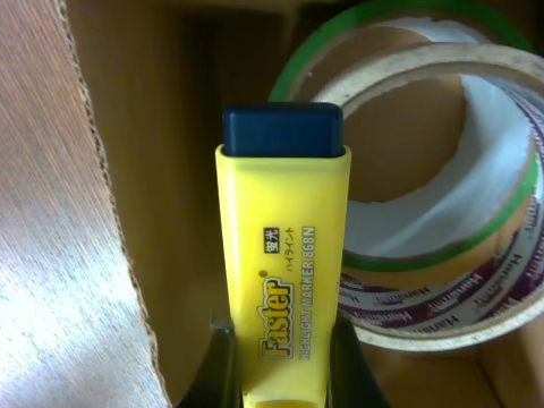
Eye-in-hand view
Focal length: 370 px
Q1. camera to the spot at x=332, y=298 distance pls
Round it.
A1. About 0.08 meters.

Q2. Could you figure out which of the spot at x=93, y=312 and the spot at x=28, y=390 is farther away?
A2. The spot at x=28, y=390 is more distant.

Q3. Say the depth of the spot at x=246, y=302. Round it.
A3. 0.08 meters or so.

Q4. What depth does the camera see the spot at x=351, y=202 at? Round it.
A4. About 0.18 meters from the camera.

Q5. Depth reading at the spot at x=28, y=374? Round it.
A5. Roughly 0.25 meters.

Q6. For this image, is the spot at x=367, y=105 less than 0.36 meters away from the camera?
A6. yes

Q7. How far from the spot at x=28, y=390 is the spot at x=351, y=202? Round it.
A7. Looks like 0.25 meters.

